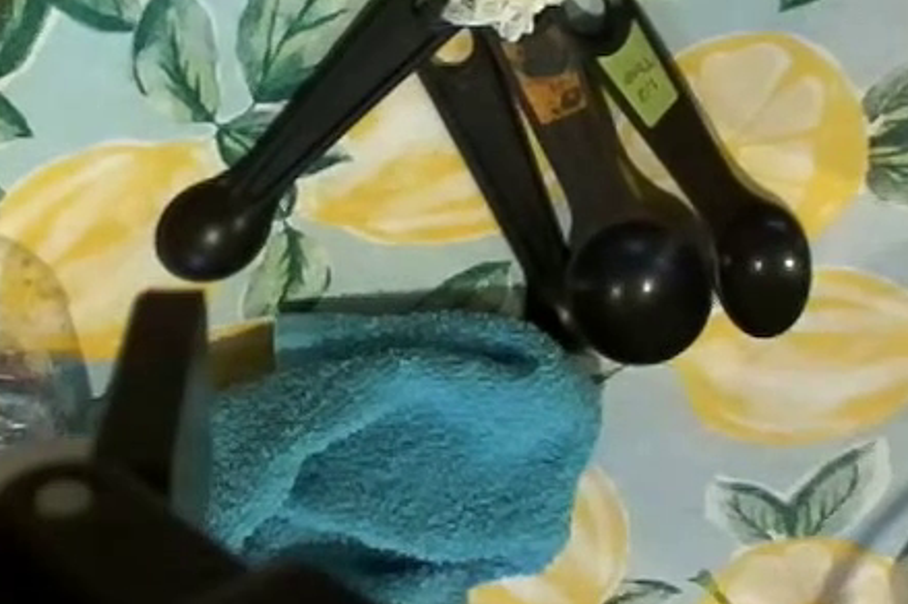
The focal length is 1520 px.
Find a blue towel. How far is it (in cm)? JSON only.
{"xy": [398, 449], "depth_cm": 44.4}
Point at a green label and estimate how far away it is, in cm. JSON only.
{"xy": [636, 73], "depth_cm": 40.7}
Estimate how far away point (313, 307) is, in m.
0.458
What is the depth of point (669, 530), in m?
0.511
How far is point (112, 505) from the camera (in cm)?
11.4
